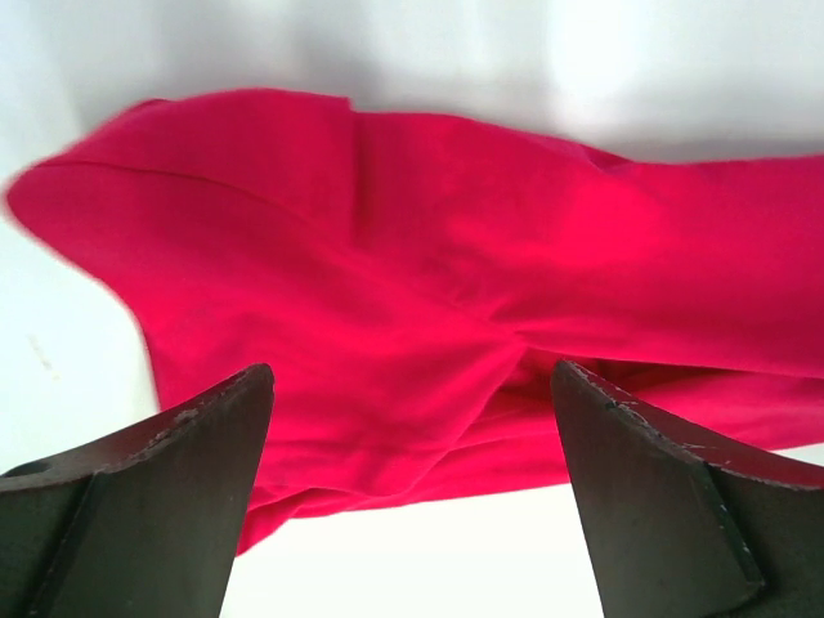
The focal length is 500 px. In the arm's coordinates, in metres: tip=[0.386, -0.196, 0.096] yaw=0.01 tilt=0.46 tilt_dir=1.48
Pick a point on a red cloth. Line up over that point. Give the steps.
Red cloth: pixel (410, 263)
Going straight down, the gripper lands at: (405, 300)
Offset right in the picture ≈ 0.002 m
Offset up in the picture ≈ 0.015 m
Picture right, in the arm's axes = (cos(yaw), sin(yaw)) = (cos(0.01), sin(0.01)) = (1.000, 0.010)
Picture up, in the arm's axes = (-sin(yaw), cos(yaw)) = (-0.010, 1.000)
Move = offset right × picture right + offset up × picture up = 0.002 × (1.000, 0.010) + 0.015 × (-0.010, 1.000) = (0.002, 0.015) m
Target = tip + move = (0.386, -0.196) + (0.002, 0.015) = (0.388, -0.181) m
Length of the move = √(0.002² + 0.015²) = 0.015 m
Lined up before the move (within 0.02 m)? 0.015 < 0.02, so yes
